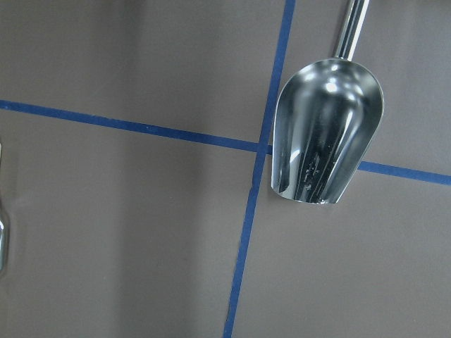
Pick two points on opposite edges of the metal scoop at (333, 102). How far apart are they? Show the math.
Physical size ≈ 9.2 cm
Endpoints: (289, 80), (378, 124)
Apparent size = √((378 - 289)² + (124 - 80)²) = 99 px
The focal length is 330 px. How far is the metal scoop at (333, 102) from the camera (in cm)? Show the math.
Distance = focal length · physical size / apparent size = 330 · 9.2 / 99 = 30.7 cm
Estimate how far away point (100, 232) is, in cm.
37.2
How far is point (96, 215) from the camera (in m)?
0.37
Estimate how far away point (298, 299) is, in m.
0.37
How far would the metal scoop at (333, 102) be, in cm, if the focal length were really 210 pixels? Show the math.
Distance = focal length · physical size / apparent size = 210 · 9.2 / 99 = 19.5 cm
